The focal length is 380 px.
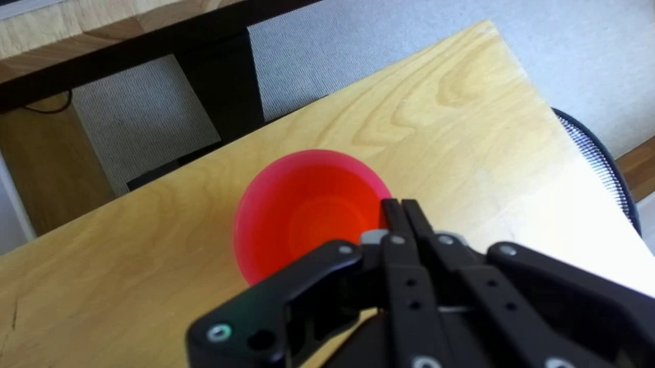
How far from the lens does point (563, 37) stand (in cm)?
130.8

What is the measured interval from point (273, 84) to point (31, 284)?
0.972m

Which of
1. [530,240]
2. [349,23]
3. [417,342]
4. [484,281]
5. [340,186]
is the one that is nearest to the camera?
[417,342]

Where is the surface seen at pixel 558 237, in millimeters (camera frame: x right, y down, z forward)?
(195, 45, 321)

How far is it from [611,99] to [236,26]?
1361 mm

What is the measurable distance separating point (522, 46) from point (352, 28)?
58.7 centimetres

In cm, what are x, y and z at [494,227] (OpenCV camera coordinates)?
(13.9, 3.6, 31.9)

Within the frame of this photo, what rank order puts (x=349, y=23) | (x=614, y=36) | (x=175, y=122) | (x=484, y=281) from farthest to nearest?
(x=614, y=36) → (x=349, y=23) → (x=175, y=122) → (x=484, y=281)

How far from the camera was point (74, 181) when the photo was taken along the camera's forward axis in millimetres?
1049

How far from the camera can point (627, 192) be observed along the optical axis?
707 millimetres

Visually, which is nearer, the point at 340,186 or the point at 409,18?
the point at 340,186

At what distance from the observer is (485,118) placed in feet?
1.110

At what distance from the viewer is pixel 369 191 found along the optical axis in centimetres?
19.2

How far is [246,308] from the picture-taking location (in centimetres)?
9.2

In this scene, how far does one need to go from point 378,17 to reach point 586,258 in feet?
3.681

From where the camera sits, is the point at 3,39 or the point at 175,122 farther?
the point at 175,122

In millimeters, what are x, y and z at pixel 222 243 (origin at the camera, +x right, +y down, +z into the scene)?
(-85, 46, 297)

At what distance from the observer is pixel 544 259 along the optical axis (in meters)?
0.116

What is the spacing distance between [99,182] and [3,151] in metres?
0.278

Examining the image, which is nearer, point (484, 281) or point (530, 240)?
point (484, 281)

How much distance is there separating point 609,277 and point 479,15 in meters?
1.207

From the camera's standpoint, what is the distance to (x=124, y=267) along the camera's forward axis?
0.943 ft

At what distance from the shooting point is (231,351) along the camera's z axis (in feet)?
0.265
